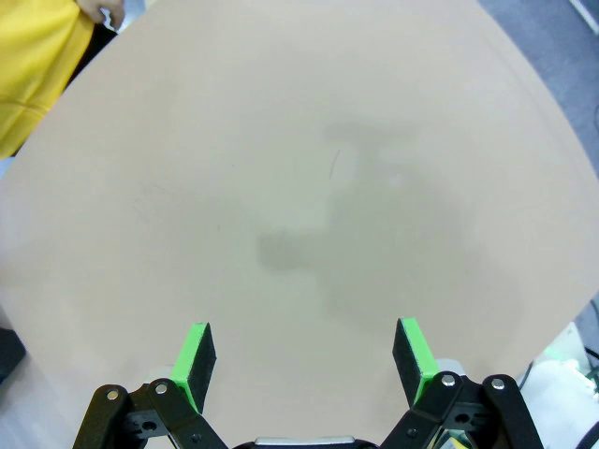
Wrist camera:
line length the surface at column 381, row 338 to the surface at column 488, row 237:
5.7 in.
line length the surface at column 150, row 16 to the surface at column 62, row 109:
5.9 in.
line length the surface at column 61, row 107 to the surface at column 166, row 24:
6.3 in.
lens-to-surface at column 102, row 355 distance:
13.1 in.
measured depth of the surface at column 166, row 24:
11.8 in.
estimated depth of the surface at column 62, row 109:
12.4 in.
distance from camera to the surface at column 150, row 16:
11.8 in.
